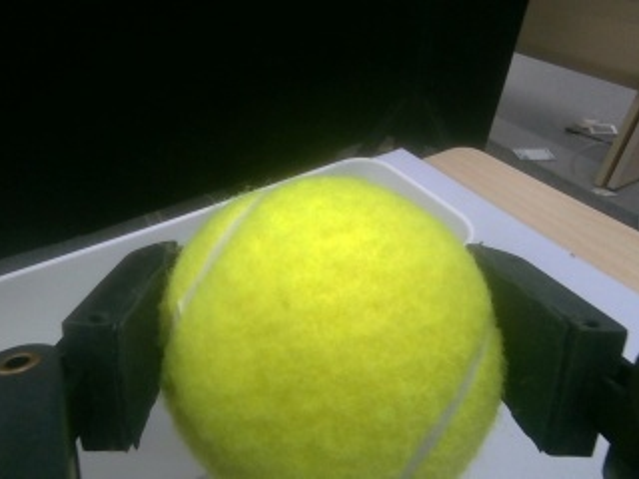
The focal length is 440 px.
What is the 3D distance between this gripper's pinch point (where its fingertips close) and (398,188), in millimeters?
159

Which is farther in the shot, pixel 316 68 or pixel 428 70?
pixel 428 70

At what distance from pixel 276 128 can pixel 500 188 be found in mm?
887

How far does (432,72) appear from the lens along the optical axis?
53.90 inches

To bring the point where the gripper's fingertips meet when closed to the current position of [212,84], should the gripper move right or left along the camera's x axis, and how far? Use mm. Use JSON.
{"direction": "left", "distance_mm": 265}

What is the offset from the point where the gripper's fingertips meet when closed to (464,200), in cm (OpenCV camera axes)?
(13.3, -4.2, 29.8)

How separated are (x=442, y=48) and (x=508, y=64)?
0.187 meters

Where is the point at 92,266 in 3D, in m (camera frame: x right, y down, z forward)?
(-0.116, 0.014, 0.212)

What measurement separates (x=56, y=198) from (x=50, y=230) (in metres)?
0.102

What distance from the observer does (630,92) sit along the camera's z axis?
2.277 m

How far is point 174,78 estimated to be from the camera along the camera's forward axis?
99.8 centimetres

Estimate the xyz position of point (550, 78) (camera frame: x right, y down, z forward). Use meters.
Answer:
(1.236, -0.868, 2.454)

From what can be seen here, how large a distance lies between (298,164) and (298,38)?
1.292 feet

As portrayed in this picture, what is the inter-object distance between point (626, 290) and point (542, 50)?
1619mm

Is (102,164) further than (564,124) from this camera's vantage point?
No

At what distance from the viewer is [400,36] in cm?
127.0

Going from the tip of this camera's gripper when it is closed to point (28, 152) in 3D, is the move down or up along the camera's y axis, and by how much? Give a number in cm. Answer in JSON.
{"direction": "up", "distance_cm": 20.3}

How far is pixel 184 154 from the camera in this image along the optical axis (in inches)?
45.07

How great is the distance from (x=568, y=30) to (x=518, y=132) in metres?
0.492

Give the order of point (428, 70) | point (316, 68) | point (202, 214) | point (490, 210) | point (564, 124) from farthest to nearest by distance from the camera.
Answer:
point (564, 124) > point (428, 70) > point (316, 68) > point (490, 210) > point (202, 214)

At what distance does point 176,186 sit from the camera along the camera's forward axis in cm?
119.8

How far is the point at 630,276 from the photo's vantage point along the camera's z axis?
1.193ft

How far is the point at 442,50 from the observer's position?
4.297 feet

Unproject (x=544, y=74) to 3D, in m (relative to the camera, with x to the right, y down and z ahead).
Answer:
(1.232, -0.910, 2.507)

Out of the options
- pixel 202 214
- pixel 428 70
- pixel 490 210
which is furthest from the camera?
pixel 428 70

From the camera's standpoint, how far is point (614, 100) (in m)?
2.206

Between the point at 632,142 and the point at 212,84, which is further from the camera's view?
the point at 632,142
